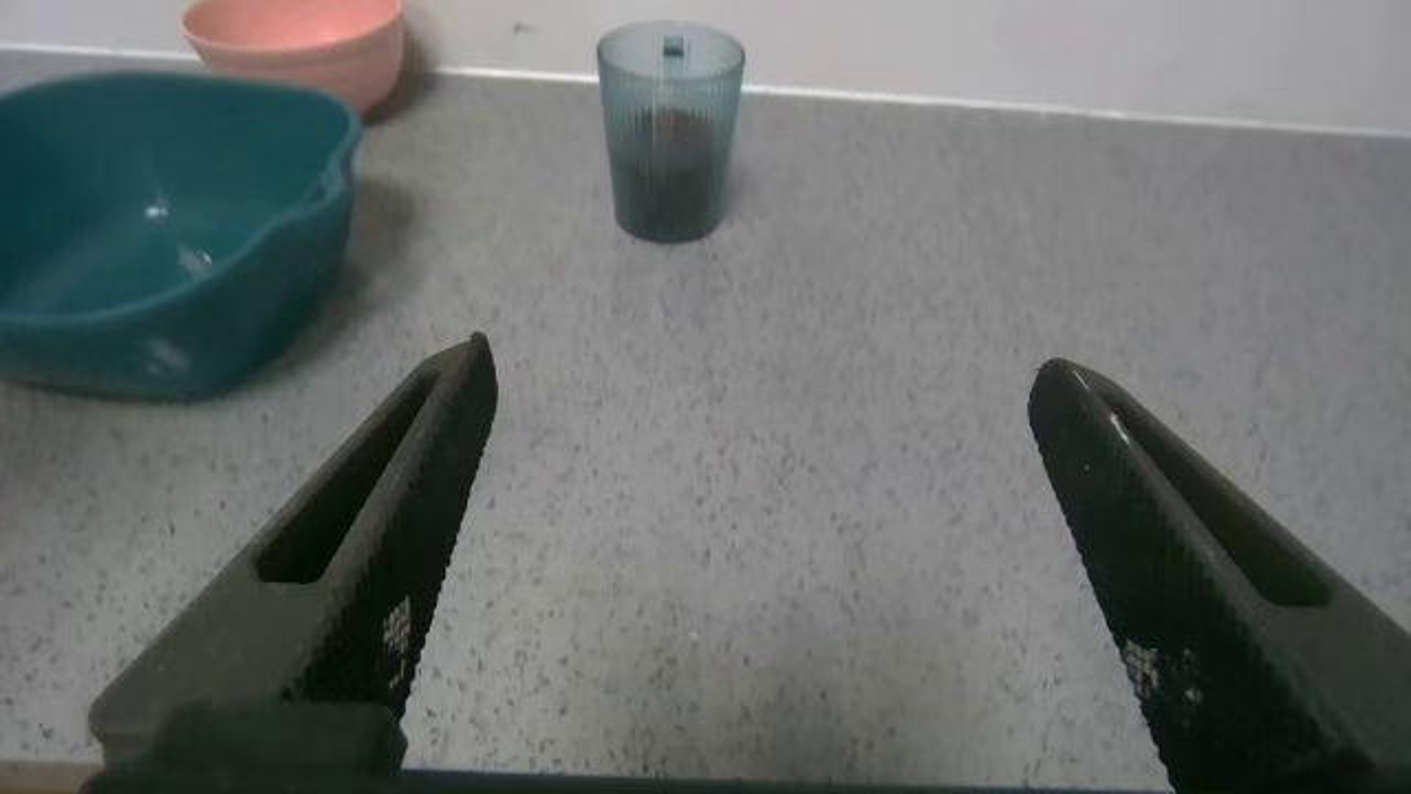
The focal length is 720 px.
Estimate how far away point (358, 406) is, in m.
0.348
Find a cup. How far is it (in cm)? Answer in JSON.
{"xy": [671, 133], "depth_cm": 40.4}
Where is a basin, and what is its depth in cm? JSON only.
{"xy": [153, 221], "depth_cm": 43.8}
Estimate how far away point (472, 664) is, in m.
0.263
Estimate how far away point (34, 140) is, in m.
0.395
